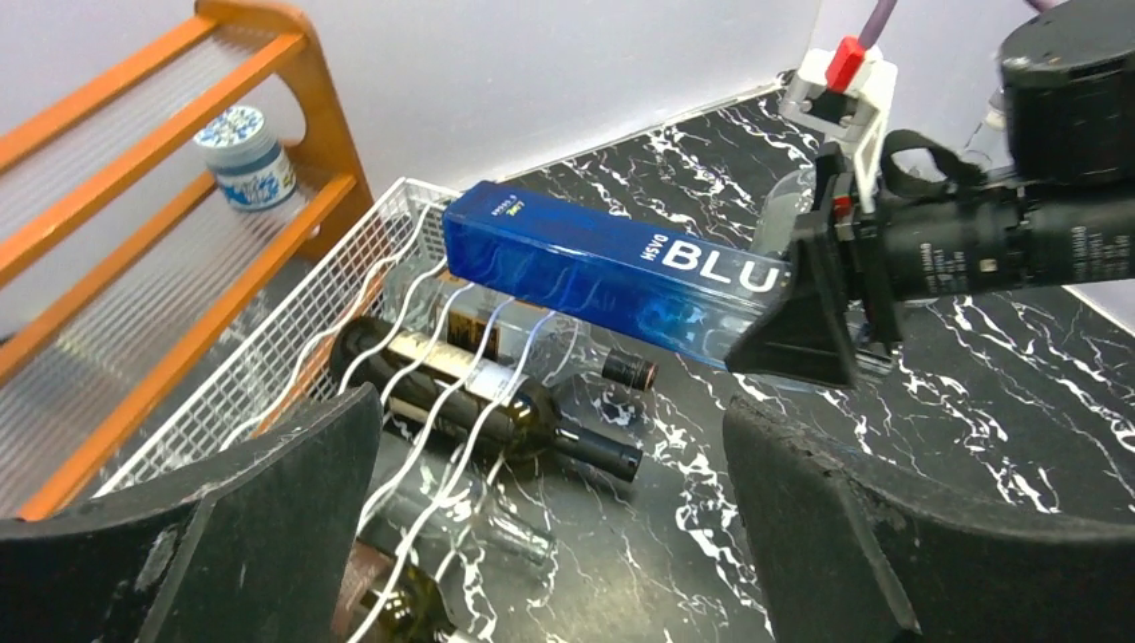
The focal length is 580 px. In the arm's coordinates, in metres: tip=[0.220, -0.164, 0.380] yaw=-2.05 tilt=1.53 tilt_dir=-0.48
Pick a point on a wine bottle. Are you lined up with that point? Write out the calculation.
Wine bottle: at (364, 579)
Spot straight below the gripper: below the image
Offset right in the image ≈ -0.132 m
Offset up in the image ≈ 0.028 m
Image right, in the arm's axes = (cos(yaw), sin(yaw)) = (cos(-2.05), sin(-2.05)) = (-0.461, -0.887)
Image up, in the arm's axes = (-sin(yaw), cos(yaw)) = (0.887, -0.461)
Move = offset right × image right + offset up × image up = -0.132 × (-0.461, -0.887) + 0.028 × (0.887, -0.461) = (0.086, 0.104) m
Goal = tip + move = (0.220, -0.164) + (0.086, 0.104) = (0.306, -0.060) m
Length of the move = √(0.086² + 0.104²) = 0.135 m
Lined up (within 0.02 m)? 0.135 ≥ 0.02, so no
